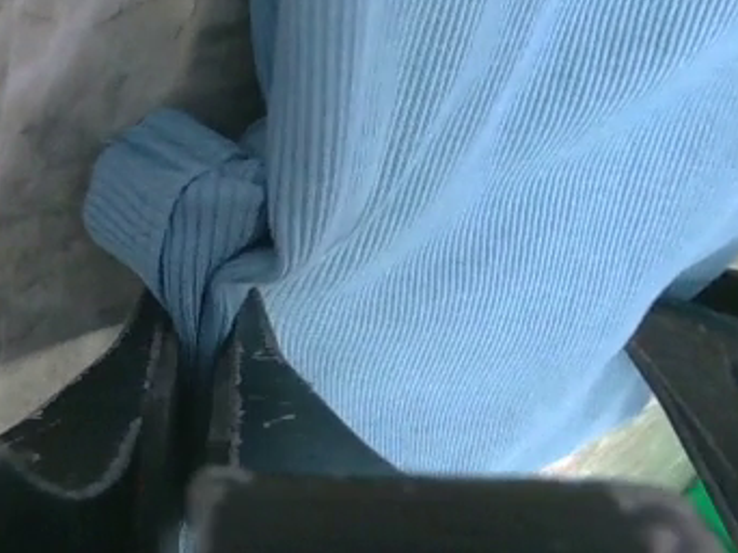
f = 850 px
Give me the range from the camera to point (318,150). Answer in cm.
11.9cm

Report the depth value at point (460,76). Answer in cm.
14.3cm

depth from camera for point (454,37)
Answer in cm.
13.8cm

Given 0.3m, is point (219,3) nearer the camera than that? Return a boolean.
true

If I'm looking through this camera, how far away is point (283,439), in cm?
8.2cm

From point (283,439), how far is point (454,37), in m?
0.081m

